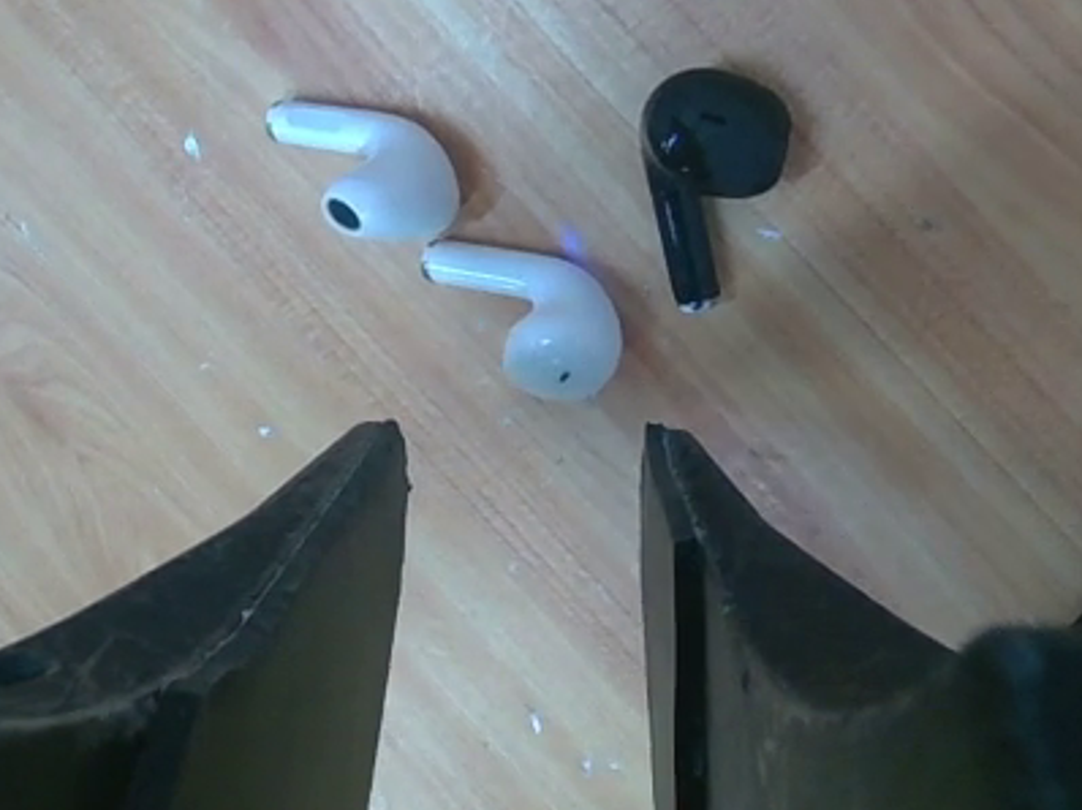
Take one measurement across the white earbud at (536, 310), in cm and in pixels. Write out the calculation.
Actual size ≈ 2.6 cm
Edges: (483, 244), (600, 388)
Apparent size = √((600 − 483)² + (388 − 244)²) = 186 px
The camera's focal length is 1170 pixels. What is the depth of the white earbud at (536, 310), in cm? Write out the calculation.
Distance from the camera = focal length × actual size / apparent size = 1170 × 2.6 / 186 = 16.4 cm
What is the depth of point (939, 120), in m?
0.139
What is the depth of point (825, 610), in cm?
8.4
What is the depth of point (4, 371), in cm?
21.0
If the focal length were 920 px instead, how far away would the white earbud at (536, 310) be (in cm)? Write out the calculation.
Distance from the camera = focal length × actual size / apparent size = 920 × 2.6 / 186 = 12.9 cm
